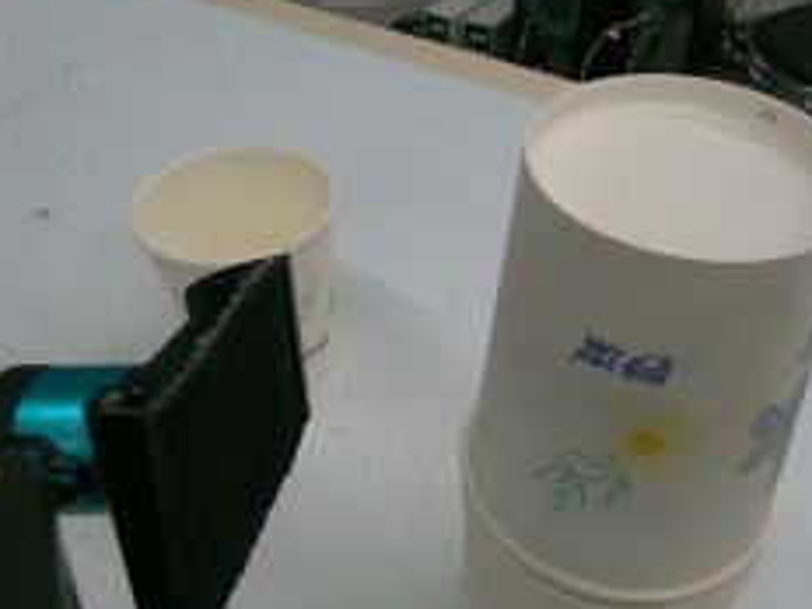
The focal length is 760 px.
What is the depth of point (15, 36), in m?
0.539
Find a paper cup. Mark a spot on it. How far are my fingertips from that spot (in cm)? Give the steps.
Where the fingertips would meet: at (570, 386), depth ~ 11.2 cm
Paper cup: at (687, 190), depth ~ 12.0 cm
Forward = object depth - fingertip depth = 12.0 - 11.2 = 0.8 cm
Right of the fingertips ~ 1.9 cm
Down from the fingertips ~ -3.0 cm
Distance = sqrt(forward**2 + right**2 + down**2) = sqrt(0.8**2 + 1.9**2 + (-3.0)**2) = 3.6 cm
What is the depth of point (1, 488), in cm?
6.4
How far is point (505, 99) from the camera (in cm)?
49.3
